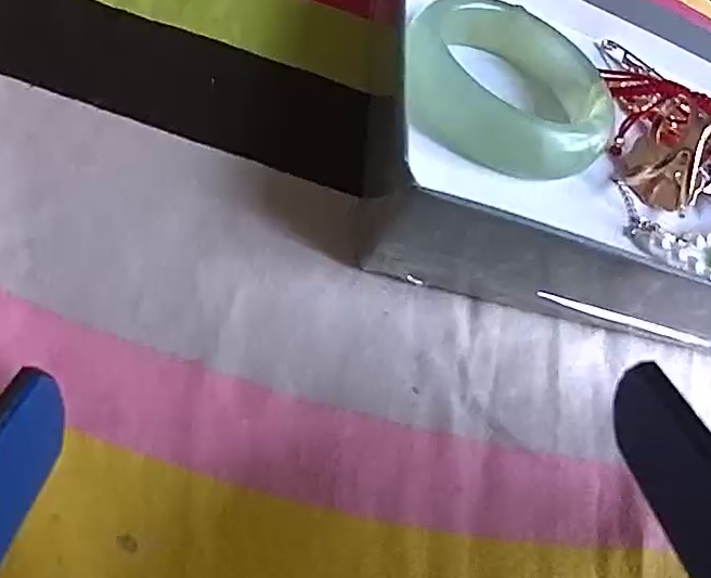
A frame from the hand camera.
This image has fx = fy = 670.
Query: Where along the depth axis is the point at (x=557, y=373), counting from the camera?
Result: 16.9 cm
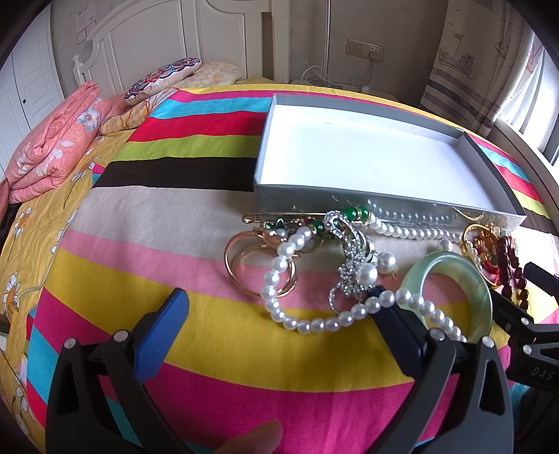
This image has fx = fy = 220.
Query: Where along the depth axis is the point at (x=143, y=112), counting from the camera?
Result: 60.7 cm
